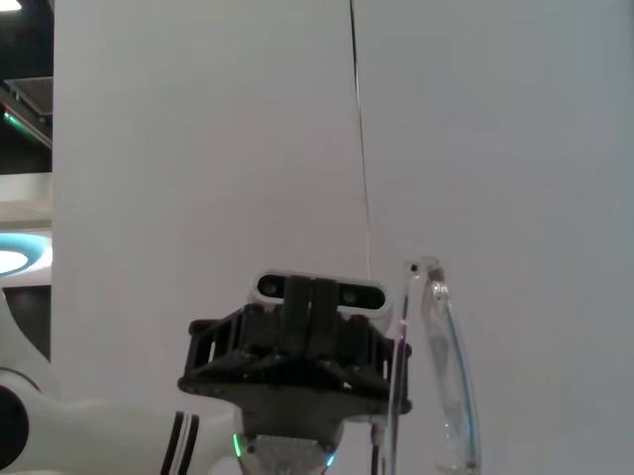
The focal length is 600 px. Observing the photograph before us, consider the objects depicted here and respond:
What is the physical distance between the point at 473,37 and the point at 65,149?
53.9 centimetres

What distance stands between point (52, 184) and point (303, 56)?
1.160ft

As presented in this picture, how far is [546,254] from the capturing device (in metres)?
0.75

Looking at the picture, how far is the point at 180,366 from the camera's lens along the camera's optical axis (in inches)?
28.01

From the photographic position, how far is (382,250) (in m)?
0.74

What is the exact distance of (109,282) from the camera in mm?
727

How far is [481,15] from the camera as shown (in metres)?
0.79

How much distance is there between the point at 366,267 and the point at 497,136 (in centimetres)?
24.1

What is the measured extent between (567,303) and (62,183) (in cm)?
63.7

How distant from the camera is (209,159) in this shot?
757mm

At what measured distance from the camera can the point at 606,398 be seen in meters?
0.72

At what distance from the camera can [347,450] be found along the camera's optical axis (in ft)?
2.30

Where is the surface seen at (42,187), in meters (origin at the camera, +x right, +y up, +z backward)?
(-1.226, 0.224, -2.636)

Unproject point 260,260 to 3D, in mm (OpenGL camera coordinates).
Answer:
(-79, -27, -737)

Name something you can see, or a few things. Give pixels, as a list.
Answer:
- glasses (442,376)
